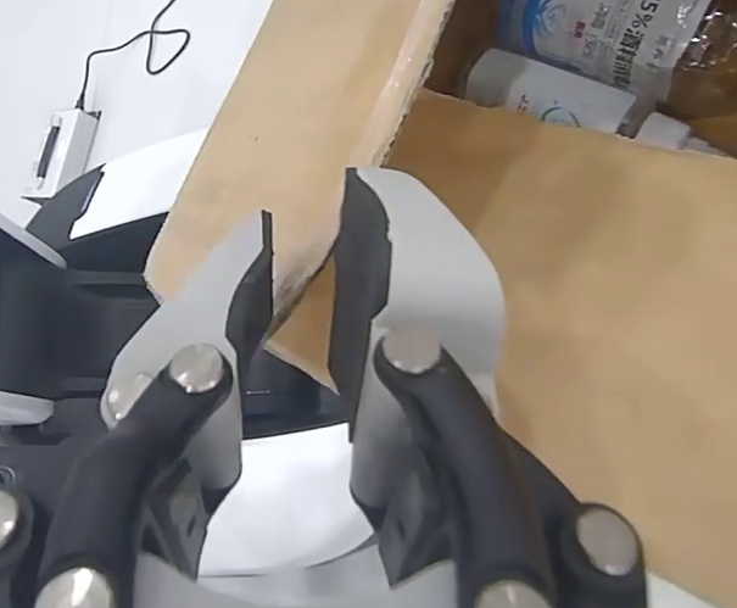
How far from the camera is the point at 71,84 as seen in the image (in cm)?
135.0

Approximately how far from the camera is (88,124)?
1.25 metres

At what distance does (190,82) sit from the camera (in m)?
1.21

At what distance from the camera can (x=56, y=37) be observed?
1401 millimetres

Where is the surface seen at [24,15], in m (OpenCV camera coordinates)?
(-0.983, -0.802, 1.463)

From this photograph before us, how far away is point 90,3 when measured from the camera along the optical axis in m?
1.38

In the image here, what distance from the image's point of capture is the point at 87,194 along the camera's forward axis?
823 millimetres

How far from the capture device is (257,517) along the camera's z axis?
0.66 meters

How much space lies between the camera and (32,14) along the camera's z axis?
1.46 metres

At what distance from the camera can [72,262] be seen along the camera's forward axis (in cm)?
80.7
